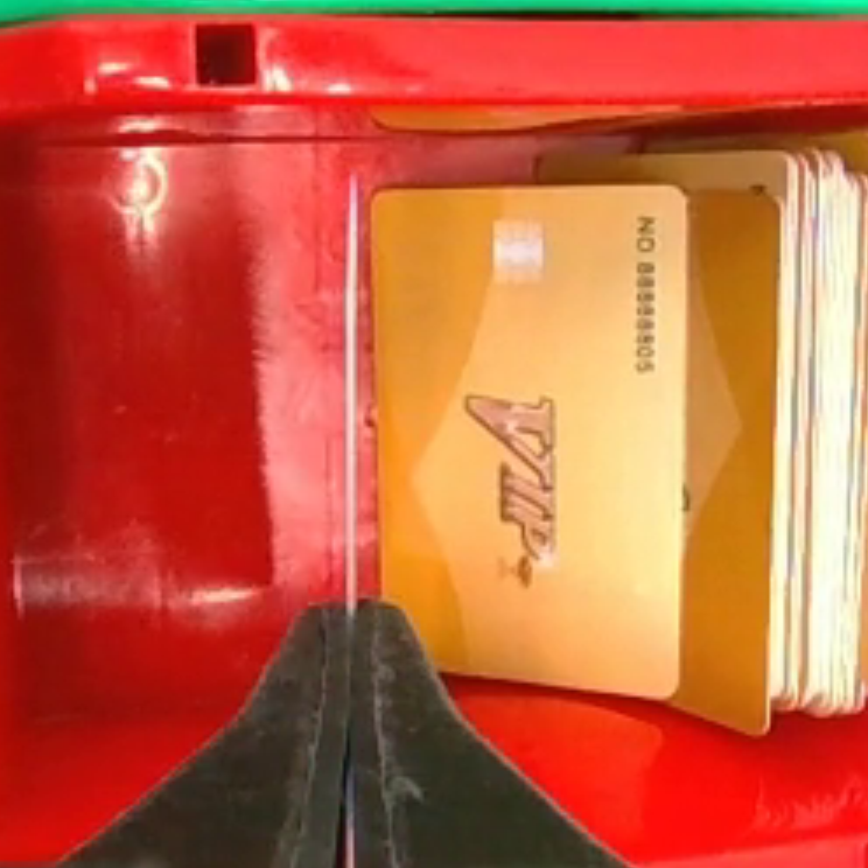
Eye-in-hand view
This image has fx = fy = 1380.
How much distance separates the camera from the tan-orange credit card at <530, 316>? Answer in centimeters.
22.7cm
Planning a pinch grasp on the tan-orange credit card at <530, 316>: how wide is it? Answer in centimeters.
5.4cm
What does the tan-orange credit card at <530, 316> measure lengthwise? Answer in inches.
3.3in
